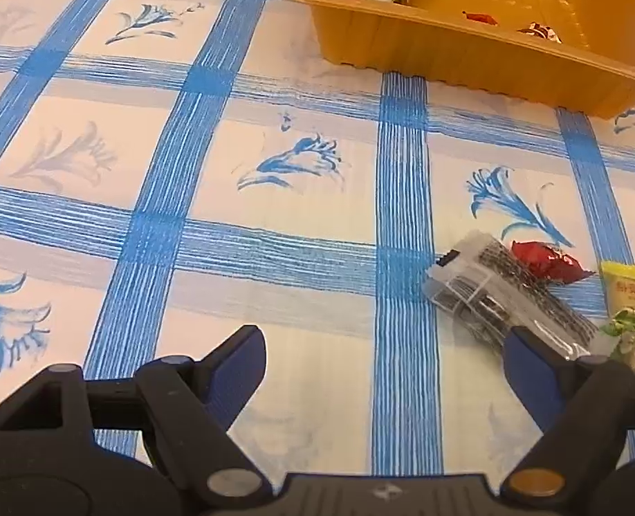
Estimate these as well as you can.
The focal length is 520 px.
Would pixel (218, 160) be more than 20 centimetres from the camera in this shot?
yes
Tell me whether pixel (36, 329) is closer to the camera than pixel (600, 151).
yes
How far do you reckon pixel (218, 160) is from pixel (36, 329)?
12.1 centimetres
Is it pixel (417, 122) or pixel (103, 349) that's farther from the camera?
pixel (417, 122)
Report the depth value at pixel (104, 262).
21.6 centimetres
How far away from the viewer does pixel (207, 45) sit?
30.0 centimetres
